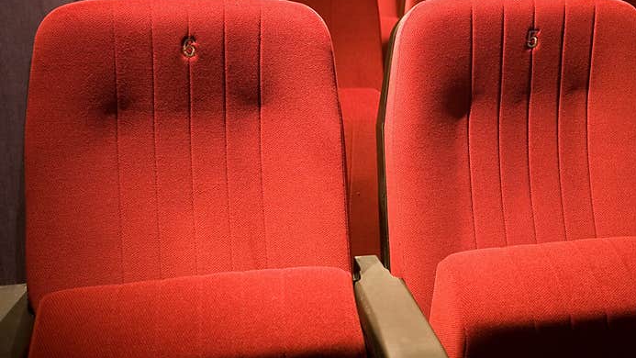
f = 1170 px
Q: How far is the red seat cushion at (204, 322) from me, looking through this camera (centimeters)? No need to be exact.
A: It's 161 cm away.
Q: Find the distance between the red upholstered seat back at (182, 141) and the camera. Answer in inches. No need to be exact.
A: 75 in, roughly.
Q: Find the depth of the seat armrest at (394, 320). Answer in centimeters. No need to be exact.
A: It's about 169 cm away.
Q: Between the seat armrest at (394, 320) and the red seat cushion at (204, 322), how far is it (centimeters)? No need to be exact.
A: About 27 cm apart.
